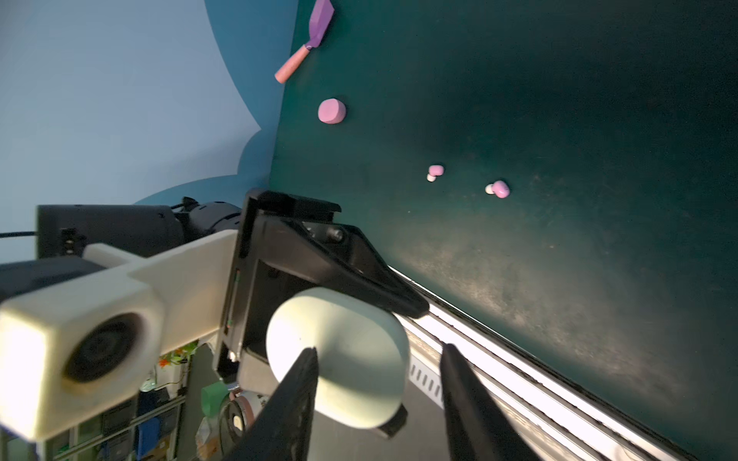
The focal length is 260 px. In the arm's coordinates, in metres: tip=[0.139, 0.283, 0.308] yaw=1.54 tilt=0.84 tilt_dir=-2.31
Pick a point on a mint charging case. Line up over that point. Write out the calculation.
Mint charging case: pixel (351, 339)
Where the gripper would land: (368, 358)
Gap right in the picture ≈ -0.005 m
Gap up in the picture ≈ 0.006 m
Picture right, in the arm's axes = (cos(yaw), sin(yaw)) = (cos(1.54), sin(1.54)) = (0.031, 1.000)
Picture up, in the arm's axes = (-sin(yaw), cos(yaw)) = (-1.000, 0.031)
Move = gap right · picture right + gap up · picture up = -0.005 · (0.031, 1.000) + 0.006 · (-1.000, 0.031) = (-0.006, -0.005) m
Target = tip + move = (0.139, 0.283) + (-0.006, -0.005) = (0.133, 0.278) m
Distance to move = √((-0.006)² + (-0.005)²) = 0.008 m
Lined up already (within 0.02 m)? 0.008 < 0.02, so yes
